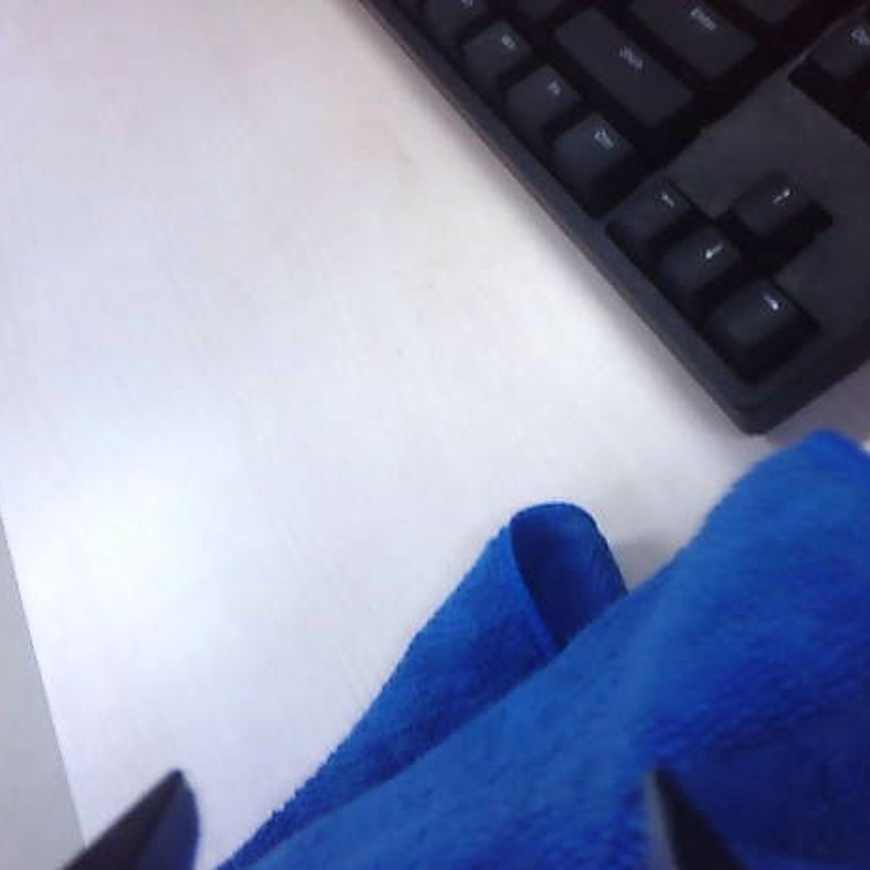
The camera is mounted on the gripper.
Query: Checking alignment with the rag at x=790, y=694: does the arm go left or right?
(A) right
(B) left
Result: A
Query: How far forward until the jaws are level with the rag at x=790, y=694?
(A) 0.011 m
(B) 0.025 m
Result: B
